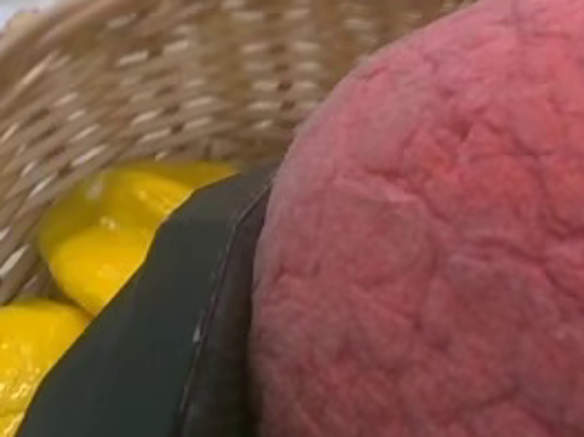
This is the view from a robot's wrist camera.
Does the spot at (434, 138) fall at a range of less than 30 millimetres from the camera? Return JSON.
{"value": false}
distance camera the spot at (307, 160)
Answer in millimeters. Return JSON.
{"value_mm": 73}
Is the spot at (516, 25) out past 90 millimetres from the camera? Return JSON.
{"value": false}
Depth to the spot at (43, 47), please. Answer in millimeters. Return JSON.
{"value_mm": 233}
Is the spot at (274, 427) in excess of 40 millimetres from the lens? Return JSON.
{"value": true}
